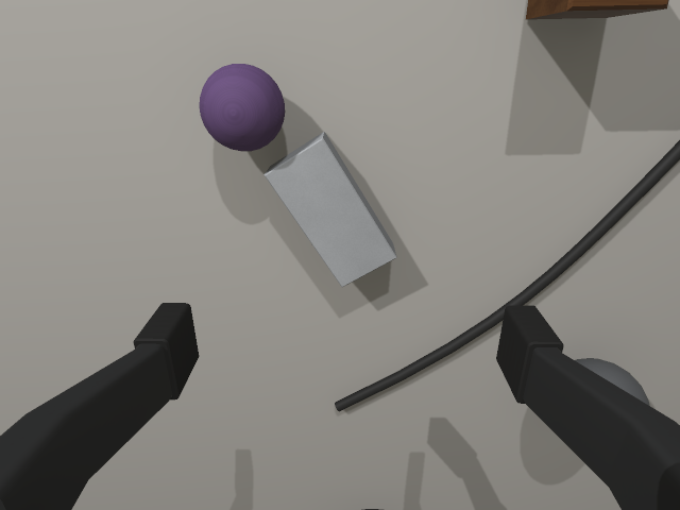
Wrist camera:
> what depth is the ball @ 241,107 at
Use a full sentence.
The distance from the camera to the ball @ 241,107 is 0.192 metres.
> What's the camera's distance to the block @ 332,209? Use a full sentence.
In this image, the depth of the block @ 332,209 is roughly 0.229 metres.
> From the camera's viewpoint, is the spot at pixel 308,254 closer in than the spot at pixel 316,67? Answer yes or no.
no
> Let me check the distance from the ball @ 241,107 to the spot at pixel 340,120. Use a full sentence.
As the crow flies, the ball @ 241,107 to the spot at pixel 340,120 is 0.059 metres.
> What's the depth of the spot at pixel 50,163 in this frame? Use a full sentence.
In this image, the depth of the spot at pixel 50,163 is roughly 0.243 metres.
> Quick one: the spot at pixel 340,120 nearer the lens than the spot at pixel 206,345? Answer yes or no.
yes
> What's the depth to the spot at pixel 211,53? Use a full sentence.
The estimated depth of the spot at pixel 211,53 from the camera is 0.220 metres.
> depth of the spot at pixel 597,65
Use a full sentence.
The range from the camera to the spot at pixel 597,65 is 0.221 metres.
